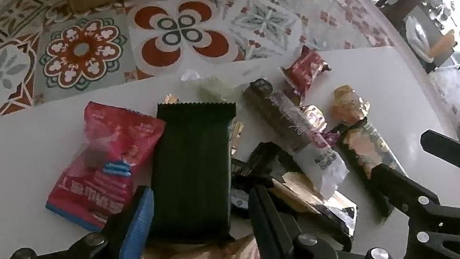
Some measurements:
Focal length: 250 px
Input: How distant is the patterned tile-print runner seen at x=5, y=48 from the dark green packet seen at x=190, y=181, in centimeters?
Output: Somewhere around 23.0 cm.
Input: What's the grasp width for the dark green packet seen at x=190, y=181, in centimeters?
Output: roughly 4.4 cm
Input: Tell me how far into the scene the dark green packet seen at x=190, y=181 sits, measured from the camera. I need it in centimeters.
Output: The camera is 13.7 cm from the dark green packet seen at x=190, y=181.
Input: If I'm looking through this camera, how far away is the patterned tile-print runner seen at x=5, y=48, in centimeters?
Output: About 19.3 cm from the camera.
